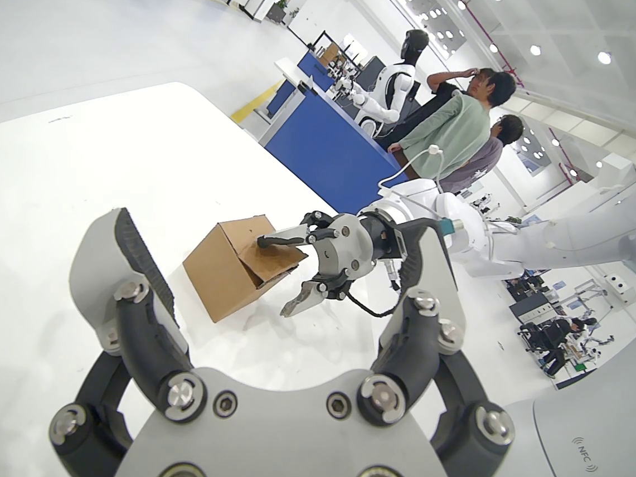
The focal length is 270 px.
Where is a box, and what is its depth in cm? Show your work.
Location: (229, 272)
Edges: (212, 229), (263, 292)
Span in pixels = √((263 - 212)² + (292 - 229)²) = 81 px
Physical span ≈ 8.4 cm
Distance = focal length × physical span / span in pixels = 270 × 8.4 / 81 = 28.0 cm
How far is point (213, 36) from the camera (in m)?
3.648
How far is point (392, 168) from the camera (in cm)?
116.6
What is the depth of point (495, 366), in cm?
330.6
